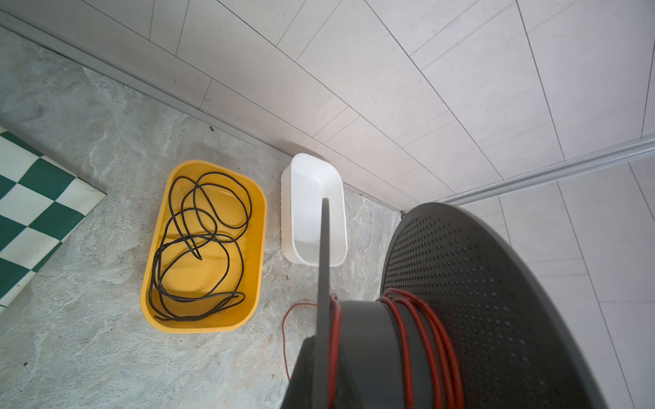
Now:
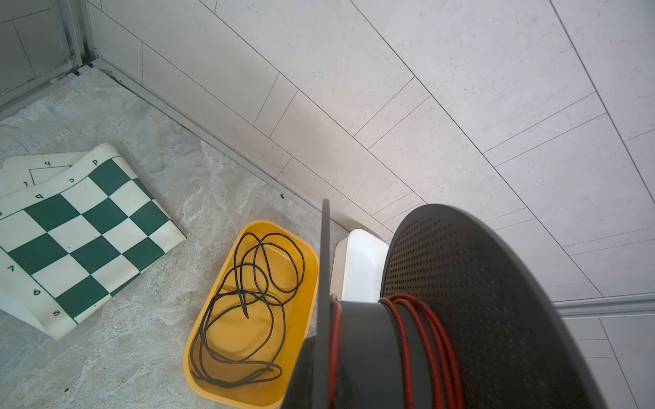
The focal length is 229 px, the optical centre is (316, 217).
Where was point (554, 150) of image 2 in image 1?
[471, 47]
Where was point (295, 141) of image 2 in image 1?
[209, 58]
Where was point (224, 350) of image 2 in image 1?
[185, 292]
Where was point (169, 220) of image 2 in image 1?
[75, 178]
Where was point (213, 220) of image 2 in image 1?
[133, 169]
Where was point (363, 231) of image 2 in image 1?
[306, 155]
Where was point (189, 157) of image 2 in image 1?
[74, 93]
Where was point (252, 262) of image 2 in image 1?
[193, 206]
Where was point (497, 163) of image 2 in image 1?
[423, 67]
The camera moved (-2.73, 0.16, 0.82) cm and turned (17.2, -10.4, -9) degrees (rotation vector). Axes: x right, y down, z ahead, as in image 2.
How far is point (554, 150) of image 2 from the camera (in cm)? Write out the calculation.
Match in image 1: (471, 47)
Lens distortion: small, but non-square pixels can throw off triangulation
Depth by eye ≈ 35.0 cm
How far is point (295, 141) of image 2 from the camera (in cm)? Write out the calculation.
Match in image 1: (209, 58)
Lens distortion: small, but non-square pixels can throw off triangulation
Depth by eye ≈ 46.3 cm
